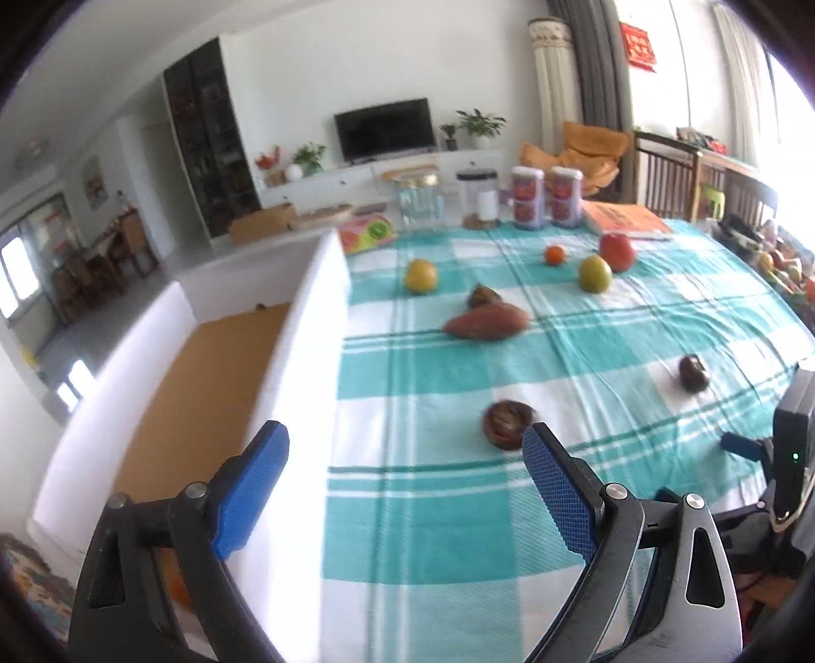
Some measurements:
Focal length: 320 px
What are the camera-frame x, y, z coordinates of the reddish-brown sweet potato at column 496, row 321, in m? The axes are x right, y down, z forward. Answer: (0.099, -0.017, 0.323)
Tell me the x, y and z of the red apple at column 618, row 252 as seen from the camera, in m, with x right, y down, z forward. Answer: (0.327, -0.130, 0.386)
